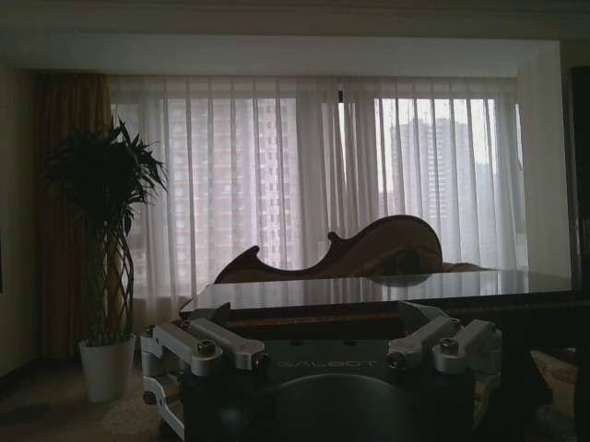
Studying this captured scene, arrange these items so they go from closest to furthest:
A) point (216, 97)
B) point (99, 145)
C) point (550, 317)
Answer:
1. point (550, 317)
2. point (99, 145)
3. point (216, 97)

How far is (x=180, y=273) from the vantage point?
3.027 meters

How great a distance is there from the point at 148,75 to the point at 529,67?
9.861ft

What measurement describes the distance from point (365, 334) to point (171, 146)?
2.636 m

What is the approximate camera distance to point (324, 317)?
34.45 inches

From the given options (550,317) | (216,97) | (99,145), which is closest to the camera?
(550,317)

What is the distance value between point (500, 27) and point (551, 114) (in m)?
0.711

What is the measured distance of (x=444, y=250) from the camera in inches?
127.71

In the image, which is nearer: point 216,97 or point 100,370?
point 100,370

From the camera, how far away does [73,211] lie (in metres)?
2.784

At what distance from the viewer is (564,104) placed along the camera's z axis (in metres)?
2.407

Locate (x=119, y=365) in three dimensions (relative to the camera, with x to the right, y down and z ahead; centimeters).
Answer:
(-107.2, 86.1, 220.3)

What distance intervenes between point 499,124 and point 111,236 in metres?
3.400

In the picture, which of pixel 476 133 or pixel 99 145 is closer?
pixel 99 145

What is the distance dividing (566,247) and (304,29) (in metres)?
2.267

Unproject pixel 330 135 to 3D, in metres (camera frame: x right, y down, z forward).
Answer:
(0.314, -0.781, 3.186)

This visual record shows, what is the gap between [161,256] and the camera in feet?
9.931

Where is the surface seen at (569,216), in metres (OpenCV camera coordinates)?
(1.844, -0.051, 2.405)

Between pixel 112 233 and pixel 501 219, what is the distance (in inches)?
127.15

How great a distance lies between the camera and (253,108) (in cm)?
311.1

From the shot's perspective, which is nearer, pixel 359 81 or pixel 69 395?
pixel 69 395

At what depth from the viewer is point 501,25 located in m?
2.378

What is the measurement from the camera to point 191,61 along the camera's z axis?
265.1 cm
